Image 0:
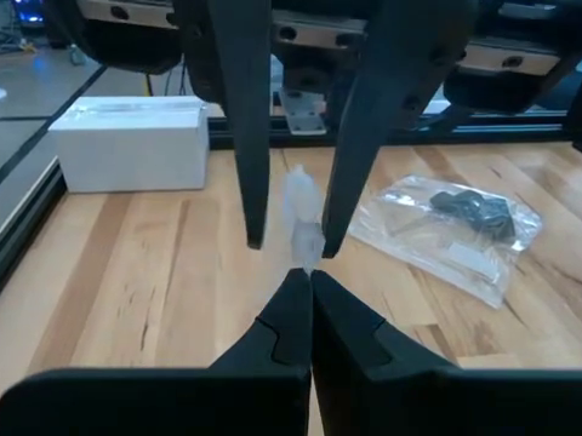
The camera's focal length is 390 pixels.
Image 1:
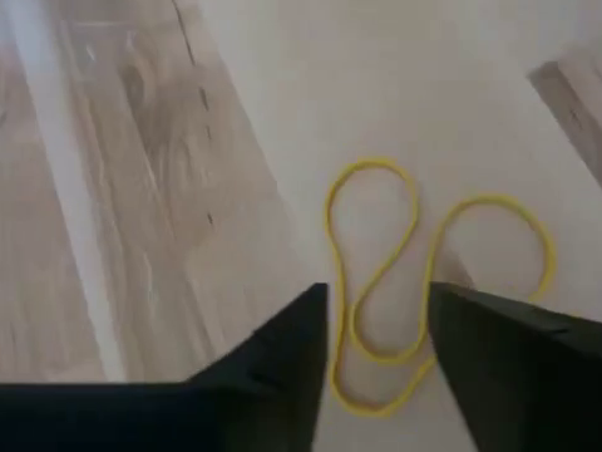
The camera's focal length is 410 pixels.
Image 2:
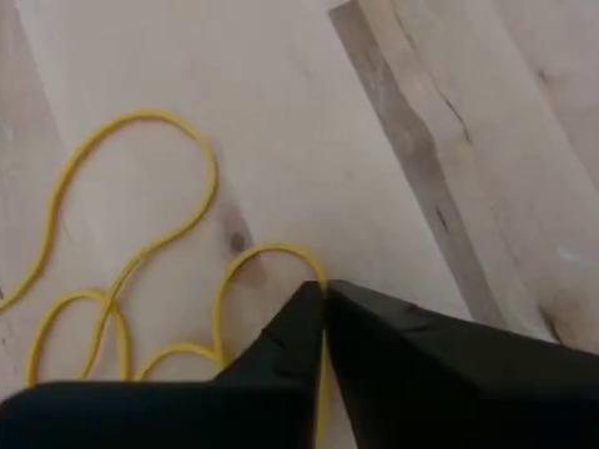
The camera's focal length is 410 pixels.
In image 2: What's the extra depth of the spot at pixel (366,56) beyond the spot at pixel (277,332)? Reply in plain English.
Estimated 40 millimeters.
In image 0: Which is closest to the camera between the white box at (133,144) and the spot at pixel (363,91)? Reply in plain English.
That would be the spot at pixel (363,91).
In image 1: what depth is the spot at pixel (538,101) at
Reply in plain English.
The depth is 120 millimeters.
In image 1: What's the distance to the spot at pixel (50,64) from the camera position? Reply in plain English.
I'd estimate 193 millimeters.
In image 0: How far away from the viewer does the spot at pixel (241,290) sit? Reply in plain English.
It's roughly 335 millimeters from the lens.
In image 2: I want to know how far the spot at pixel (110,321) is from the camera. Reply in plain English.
The camera is 106 millimeters from the spot at pixel (110,321).
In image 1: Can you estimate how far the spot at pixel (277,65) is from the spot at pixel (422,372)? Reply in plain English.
Roughly 118 millimeters in a straight line.
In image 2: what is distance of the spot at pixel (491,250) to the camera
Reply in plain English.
102 millimeters from the camera.
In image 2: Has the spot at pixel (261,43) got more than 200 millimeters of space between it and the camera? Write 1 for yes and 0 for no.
0
